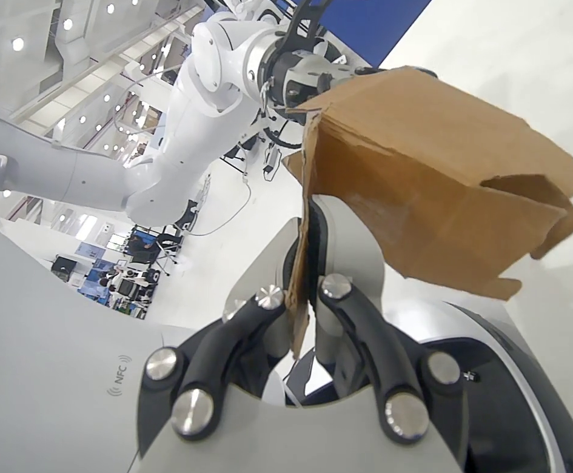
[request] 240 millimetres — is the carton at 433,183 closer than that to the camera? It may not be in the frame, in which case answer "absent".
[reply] yep
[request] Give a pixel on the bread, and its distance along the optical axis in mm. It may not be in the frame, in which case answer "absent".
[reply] absent
